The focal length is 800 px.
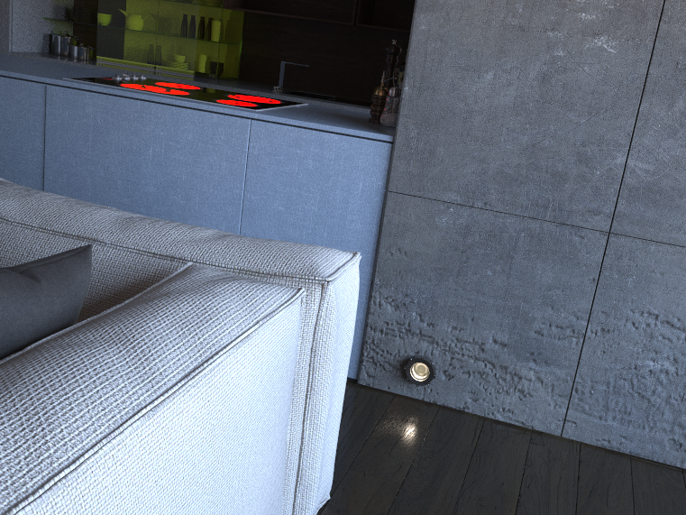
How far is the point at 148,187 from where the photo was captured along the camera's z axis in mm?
2784

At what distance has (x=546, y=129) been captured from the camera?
7.65 feet

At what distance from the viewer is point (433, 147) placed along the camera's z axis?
2.44 m

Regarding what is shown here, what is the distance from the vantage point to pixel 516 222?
2.42m

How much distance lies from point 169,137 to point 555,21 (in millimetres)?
1296

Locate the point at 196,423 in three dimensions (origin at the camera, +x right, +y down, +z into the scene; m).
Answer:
(-0.21, 0.24, 1.13)

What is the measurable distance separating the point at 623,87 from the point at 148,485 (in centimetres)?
178

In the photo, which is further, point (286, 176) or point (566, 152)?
point (286, 176)

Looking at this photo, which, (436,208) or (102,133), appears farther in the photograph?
(102,133)

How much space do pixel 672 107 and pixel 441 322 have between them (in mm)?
918

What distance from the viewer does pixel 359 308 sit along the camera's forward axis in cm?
265

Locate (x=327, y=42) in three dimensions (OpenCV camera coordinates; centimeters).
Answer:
(-11, -148, 555)

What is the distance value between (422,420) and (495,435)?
0.23 metres

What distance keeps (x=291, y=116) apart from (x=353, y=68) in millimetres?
3015

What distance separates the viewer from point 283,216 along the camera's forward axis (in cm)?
265

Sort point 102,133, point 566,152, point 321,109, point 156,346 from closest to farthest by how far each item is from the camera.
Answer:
1. point 156,346
2. point 566,152
3. point 102,133
4. point 321,109

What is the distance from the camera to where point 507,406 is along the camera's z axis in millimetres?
2554

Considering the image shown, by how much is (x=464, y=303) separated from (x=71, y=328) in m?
1.50

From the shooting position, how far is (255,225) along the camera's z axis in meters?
2.69

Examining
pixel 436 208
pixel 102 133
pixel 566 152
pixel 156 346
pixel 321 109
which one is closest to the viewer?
pixel 156 346

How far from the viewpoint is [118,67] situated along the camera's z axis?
544 cm

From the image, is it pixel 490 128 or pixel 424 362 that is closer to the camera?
pixel 490 128

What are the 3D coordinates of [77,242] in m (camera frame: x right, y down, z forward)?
(-0.59, -0.03, 1.75)
